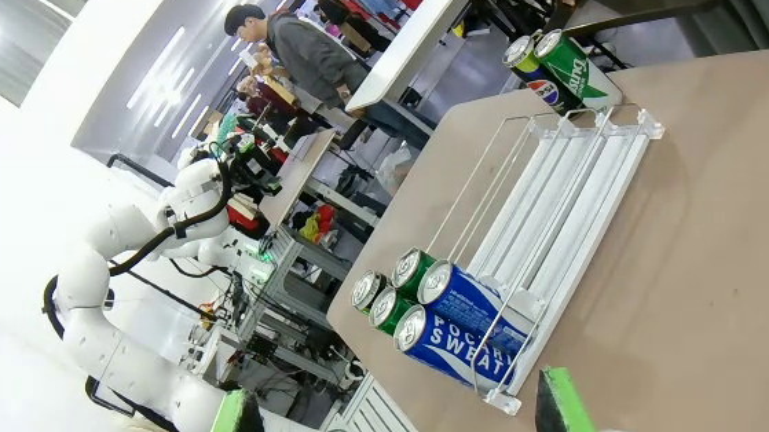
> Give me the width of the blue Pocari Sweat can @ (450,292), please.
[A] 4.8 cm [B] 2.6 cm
[A] 4.8 cm
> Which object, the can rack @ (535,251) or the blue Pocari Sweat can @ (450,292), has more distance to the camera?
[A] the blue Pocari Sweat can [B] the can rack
[B] the can rack
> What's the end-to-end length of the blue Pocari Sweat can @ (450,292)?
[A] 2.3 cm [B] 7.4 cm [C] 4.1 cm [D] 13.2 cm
[D] 13.2 cm
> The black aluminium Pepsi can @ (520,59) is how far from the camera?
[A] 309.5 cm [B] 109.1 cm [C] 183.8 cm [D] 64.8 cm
[D] 64.8 cm
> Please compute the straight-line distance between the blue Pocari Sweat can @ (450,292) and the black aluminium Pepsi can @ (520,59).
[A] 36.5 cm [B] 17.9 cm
[A] 36.5 cm
